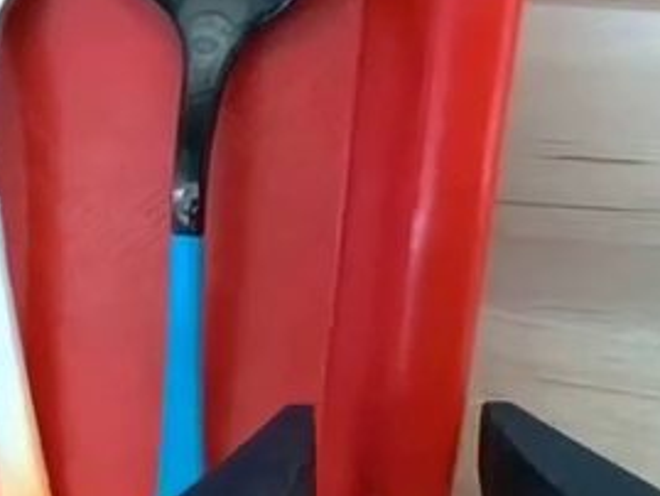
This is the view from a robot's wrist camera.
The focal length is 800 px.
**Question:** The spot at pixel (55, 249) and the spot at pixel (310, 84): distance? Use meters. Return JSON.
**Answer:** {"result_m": 0.050}

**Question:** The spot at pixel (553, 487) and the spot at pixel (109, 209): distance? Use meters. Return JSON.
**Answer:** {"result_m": 0.082}

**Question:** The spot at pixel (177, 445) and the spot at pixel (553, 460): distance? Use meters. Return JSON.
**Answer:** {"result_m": 0.063}

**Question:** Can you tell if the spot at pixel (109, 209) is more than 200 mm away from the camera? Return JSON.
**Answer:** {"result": false}

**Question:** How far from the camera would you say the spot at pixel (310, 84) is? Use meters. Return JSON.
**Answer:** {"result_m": 0.120}

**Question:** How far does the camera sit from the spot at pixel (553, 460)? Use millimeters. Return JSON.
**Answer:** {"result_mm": 85}

